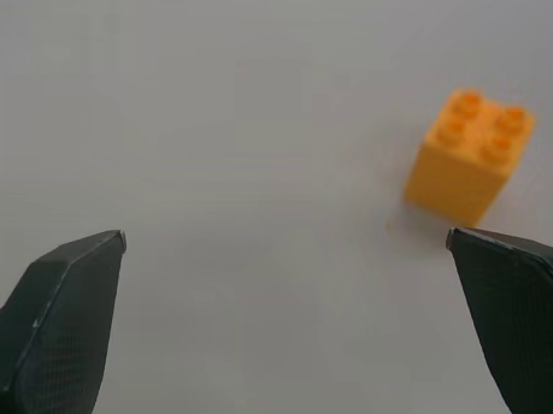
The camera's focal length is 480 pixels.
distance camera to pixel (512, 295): 0.080 m.
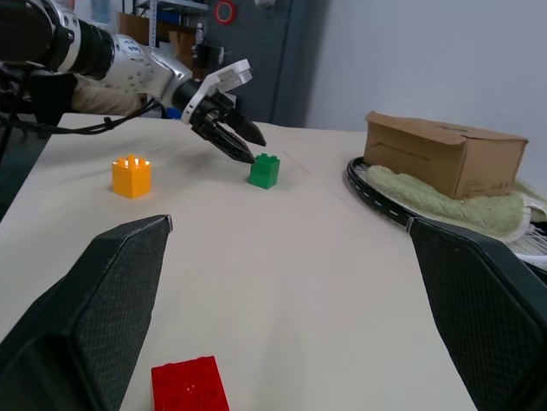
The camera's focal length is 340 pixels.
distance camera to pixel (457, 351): 0.075 m.
